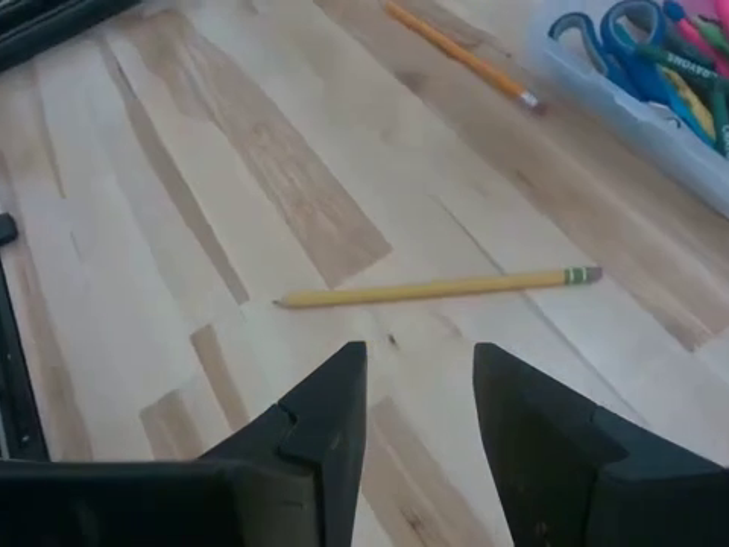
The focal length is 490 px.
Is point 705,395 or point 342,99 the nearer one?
point 705,395

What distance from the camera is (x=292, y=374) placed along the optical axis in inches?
11.04

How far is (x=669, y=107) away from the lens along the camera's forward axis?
0.304 m

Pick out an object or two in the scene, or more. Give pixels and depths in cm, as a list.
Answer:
- yellow pencil [435,286]: 28.9 cm

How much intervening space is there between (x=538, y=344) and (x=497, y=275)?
0.151 ft

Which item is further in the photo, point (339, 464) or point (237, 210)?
point (237, 210)

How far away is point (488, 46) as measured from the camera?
38.3 centimetres

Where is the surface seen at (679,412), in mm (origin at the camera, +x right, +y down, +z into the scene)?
(154, 68, 235)

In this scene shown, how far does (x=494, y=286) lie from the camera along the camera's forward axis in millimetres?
282

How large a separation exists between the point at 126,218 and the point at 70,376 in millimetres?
119

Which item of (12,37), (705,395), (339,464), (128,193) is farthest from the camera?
(12,37)

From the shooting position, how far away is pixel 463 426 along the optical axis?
250 millimetres

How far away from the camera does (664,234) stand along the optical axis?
28.1cm

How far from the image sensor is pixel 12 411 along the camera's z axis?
30.1 centimetres

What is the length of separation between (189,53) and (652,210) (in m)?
0.400

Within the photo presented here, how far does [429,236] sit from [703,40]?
0.230 m

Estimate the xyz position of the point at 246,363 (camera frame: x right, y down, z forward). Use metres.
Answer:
(-0.069, 0.053, 0.289)

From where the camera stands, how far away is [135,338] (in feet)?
1.018
